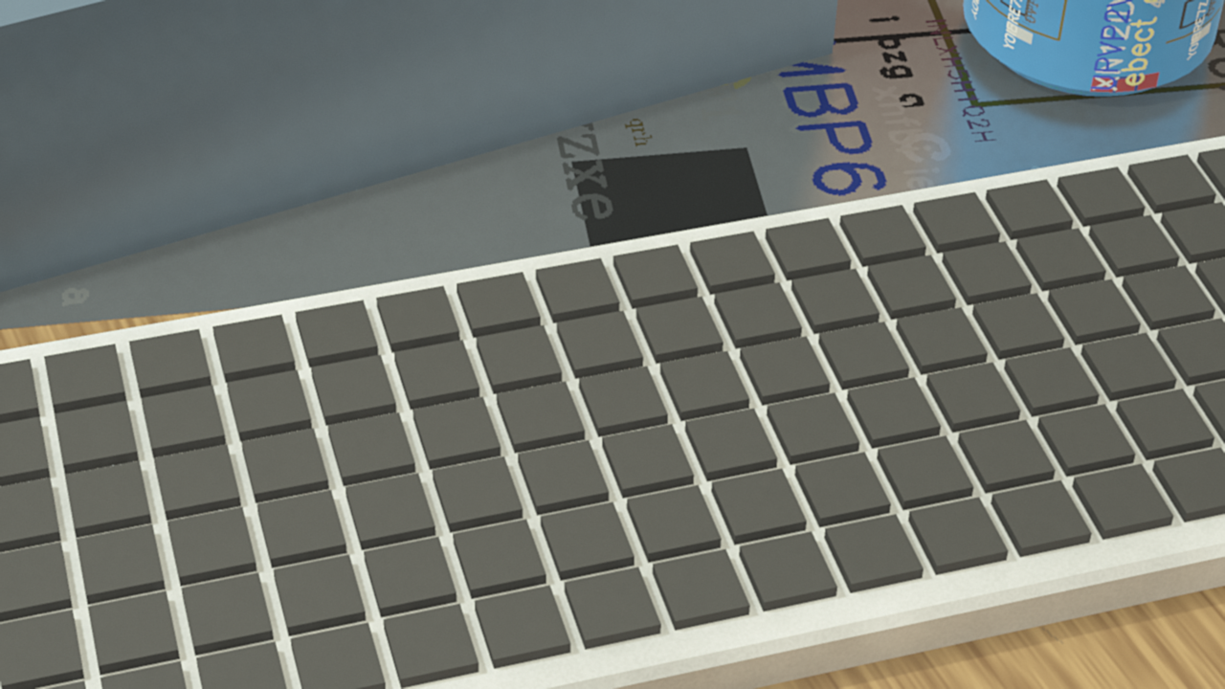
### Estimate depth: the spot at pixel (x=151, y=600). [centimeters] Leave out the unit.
49.8

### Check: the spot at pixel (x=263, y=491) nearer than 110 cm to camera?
yes

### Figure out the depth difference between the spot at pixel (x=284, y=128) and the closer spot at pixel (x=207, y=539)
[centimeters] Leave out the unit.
8.6

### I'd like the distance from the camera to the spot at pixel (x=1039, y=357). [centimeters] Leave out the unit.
55.5

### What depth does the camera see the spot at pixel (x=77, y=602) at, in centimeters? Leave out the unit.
50.1

